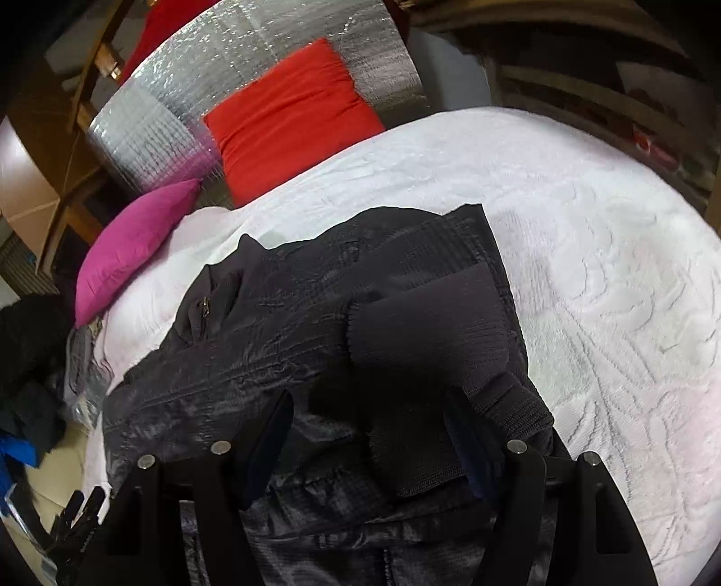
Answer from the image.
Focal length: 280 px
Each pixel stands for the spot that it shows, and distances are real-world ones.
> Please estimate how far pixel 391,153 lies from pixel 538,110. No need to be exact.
55 centimetres
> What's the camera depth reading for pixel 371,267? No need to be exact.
18 centimetres
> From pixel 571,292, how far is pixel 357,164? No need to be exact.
36 centimetres
